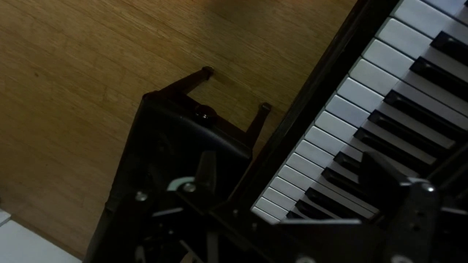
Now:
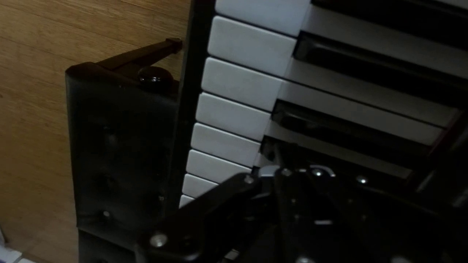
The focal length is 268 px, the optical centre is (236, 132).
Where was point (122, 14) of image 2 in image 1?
[168, 37]
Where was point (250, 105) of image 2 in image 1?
[296, 185]
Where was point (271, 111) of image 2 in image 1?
[305, 190]
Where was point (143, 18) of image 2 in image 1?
[185, 45]
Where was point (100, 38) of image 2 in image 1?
[144, 51]
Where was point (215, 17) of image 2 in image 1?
[293, 152]
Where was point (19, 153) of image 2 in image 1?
[38, 126]
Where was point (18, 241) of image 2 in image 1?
[10, 203]
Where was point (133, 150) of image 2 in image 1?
[175, 160]
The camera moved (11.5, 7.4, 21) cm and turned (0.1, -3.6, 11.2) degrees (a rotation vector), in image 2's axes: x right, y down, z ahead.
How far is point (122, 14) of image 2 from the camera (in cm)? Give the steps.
Match in image 1: (168, 37)
Lens distortion: small
With the camera's turn undone = (168, 37) rotated by (-0.1, 3.6, -11.2) degrees = (169, 52)
Shift in x = 169 - 122 = 47 px
Pixels from centre = 169 - 236 = -67 px
Depth = (focal length * move right - pixels from centre * move ahead) / shift = (268 * 11.5 - (-67) * 21) / 47 = (3082 - (-1407)) / 47 = 4489 / 47 = 95.5 cm
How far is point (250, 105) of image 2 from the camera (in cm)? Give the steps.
Match in image 1: (296, 185)
Lens distortion: small
With the camera's turn undone = (296, 185) rotated by (-0.1, 3.6, -11.2) degrees = (323, 172)
Shift in x = 323 - 250 = 73 px
Pixels from centre = 323 - 236 = 87 px
Depth = (focal length * move right - pixels from centre * move ahead) / shift = (268 * 11.5 - 87 * 21) / 73 = (3082 - 1827) / 73 = 1255 / 73 = 17.2 cm
